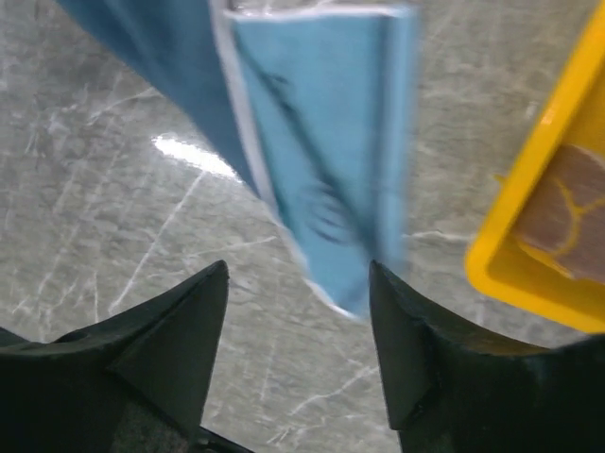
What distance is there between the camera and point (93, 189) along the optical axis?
0.357 meters

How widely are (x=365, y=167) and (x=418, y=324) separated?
0.689 feet

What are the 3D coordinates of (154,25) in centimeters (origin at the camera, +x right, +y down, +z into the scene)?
(-12.2, -15.6, 28.7)

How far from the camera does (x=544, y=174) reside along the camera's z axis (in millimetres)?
208

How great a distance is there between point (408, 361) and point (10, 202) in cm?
46.3

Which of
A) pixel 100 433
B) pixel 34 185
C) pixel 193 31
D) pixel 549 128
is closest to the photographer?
pixel 100 433

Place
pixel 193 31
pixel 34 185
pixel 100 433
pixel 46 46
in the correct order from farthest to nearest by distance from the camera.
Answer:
pixel 34 185, pixel 46 46, pixel 193 31, pixel 100 433

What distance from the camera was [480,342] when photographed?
0.072 meters

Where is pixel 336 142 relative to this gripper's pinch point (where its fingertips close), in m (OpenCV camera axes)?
(0.025, -0.081, 0.133)

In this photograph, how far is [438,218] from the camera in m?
0.281

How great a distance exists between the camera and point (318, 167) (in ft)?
0.958

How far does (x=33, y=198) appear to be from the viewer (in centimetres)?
38.2

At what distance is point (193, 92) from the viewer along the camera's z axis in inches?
11.76

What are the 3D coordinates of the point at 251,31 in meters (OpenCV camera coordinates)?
(-0.043, -0.143, 0.272)

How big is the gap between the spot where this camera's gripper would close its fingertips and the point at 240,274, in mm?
205

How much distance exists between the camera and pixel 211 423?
0.422m

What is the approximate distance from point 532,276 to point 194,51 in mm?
290

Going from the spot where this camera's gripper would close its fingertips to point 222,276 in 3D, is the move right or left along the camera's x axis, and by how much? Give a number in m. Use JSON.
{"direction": "left", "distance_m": 0.027}

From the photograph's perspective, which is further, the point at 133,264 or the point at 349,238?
the point at 133,264

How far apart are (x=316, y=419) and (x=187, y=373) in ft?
1.055

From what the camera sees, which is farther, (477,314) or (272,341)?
(272,341)

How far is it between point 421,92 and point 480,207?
0.305ft

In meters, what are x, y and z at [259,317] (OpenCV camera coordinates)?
(-0.048, 0.089, 0.355)

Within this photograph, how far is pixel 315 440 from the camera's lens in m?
0.388

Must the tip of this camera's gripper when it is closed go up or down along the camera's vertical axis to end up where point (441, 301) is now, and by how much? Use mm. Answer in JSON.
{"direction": "down", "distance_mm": 44}

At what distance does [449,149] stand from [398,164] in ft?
0.121

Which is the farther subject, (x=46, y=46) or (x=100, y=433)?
(x=46, y=46)
